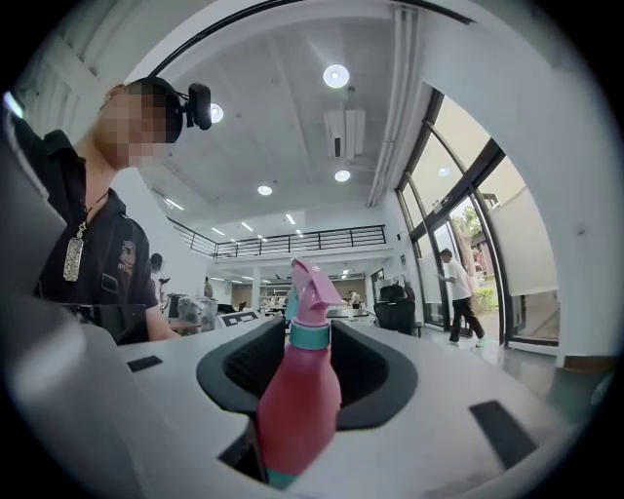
point (306, 352) distance to camera: 83 millimeters
point (301, 342) / point (305, 335) distance: 6 millimeters
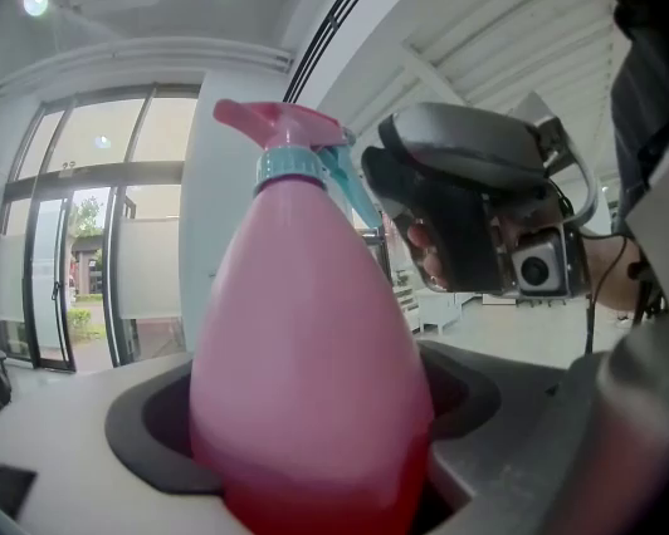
point (309, 229) distance to camera: 60 millimeters
point (309, 229) / point (430, 313) distance: 3118 millimeters
